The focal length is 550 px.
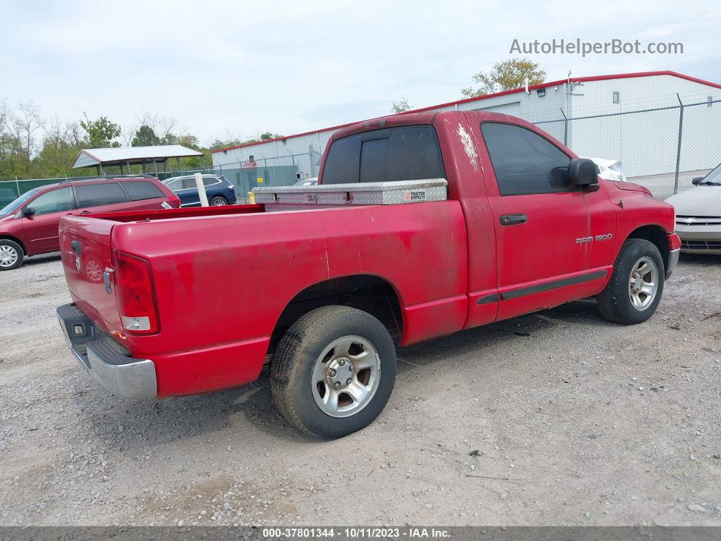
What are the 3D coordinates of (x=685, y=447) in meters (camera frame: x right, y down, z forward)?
(1.80, 0.98, 3.06)

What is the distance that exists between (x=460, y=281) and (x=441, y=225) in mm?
420

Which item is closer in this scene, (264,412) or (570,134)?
(264,412)

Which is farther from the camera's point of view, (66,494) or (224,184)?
(224,184)

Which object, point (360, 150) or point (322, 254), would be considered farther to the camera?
point (360, 150)

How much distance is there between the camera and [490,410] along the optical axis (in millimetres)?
3637

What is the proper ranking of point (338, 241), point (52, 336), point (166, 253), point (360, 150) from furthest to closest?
1. point (52, 336)
2. point (360, 150)
3. point (338, 241)
4. point (166, 253)

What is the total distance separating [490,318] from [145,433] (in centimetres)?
248

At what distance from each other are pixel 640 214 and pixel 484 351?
1903 mm

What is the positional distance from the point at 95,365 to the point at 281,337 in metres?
1.04

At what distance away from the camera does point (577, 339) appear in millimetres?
4891

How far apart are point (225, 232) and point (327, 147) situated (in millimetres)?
2364

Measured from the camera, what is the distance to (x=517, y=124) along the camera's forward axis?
14.1 ft

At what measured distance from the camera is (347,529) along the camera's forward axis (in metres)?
2.55

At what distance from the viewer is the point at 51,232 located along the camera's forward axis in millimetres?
11570

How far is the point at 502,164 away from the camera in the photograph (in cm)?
409

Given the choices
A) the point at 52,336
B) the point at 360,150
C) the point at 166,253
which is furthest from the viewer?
the point at 52,336

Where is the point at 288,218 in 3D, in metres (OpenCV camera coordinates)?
(-0.40, -0.29, 3.09)

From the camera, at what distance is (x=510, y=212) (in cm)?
397

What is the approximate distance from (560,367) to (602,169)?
1163 centimetres

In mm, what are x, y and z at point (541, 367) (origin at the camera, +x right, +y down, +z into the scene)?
(1407, 752, 4313)

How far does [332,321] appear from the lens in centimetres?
320

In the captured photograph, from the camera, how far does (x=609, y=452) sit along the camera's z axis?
305 cm
